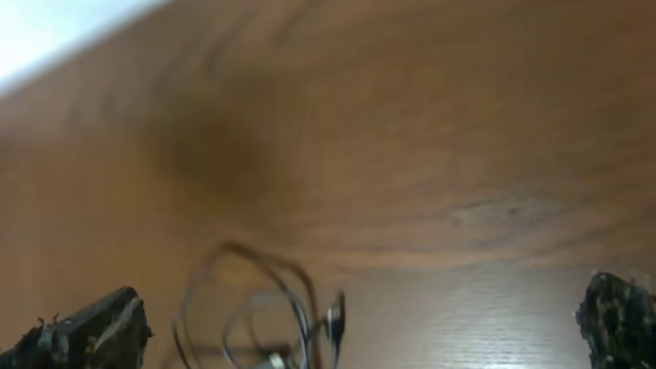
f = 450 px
- Distance of the surface at [649, 62] from the lens? A rough figure will do.
- About 29 cm.
- Work out how far the surface at [213, 11] is from the camera's viewpoint. A rough figure will do.
- About 51 cm.
- The surface at [637, 72] or the surface at [88, 17], which one's closer?
- The surface at [637, 72].
- Along the viewing direction, how far away is the surface at [14, 76]? A rough figure will do.
- About 75 cm.
- Taking depth into account, what's the distance between the surface at [637, 72] and the surface at [213, 11]? A rough figure will do.
- About 43 cm.
